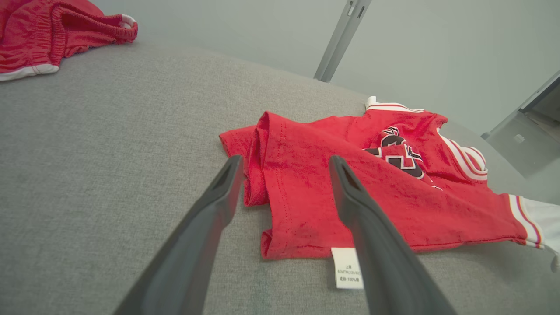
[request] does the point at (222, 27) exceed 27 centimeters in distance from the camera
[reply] yes
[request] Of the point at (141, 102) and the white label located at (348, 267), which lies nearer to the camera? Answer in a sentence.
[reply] Weighing the point at (141, 102) against the white label located at (348, 267) for camera distance, the nearer is the white label located at (348, 267).
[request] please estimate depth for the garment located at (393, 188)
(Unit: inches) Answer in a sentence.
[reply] The garment located at (393, 188) has a depth from the camera of 8.9 inches.
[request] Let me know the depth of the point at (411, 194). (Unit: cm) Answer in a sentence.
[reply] The point at (411, 194) appears at a camera distance of 22.6 centimeters.
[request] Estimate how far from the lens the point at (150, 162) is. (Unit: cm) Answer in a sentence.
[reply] The point at (150, 162) has a depth from the camera of 19.3 centimeters.
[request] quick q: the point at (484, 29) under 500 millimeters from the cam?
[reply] no
